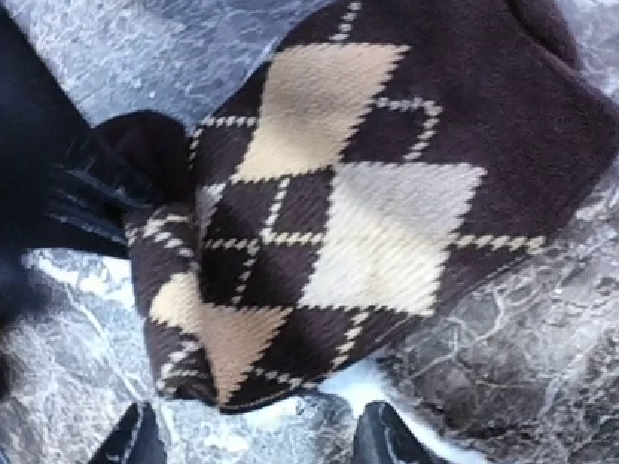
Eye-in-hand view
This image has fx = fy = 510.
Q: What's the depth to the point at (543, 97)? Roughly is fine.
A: That's 0.09 meters.
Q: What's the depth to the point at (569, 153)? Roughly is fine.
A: That's 0.09 meters.
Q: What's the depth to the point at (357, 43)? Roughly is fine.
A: That's 0.11 meters.
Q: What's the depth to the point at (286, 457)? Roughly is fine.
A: That's 0.12 meters.
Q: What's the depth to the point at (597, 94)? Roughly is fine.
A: That's 0.08 meters.
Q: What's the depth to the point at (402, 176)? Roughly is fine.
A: That's 0.10 meters.
